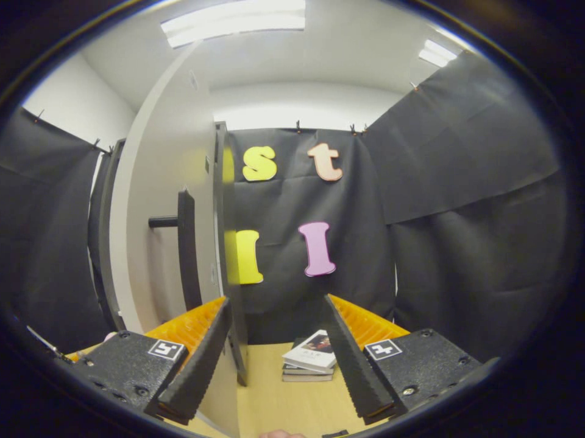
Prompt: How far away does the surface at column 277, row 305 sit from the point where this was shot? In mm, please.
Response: 826

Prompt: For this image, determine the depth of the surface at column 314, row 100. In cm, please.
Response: 119.9

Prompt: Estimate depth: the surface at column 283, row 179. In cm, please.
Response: 100.7

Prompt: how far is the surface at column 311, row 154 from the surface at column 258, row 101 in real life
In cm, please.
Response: 70.6

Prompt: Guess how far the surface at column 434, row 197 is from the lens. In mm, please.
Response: 616

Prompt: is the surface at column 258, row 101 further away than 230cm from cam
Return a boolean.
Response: false

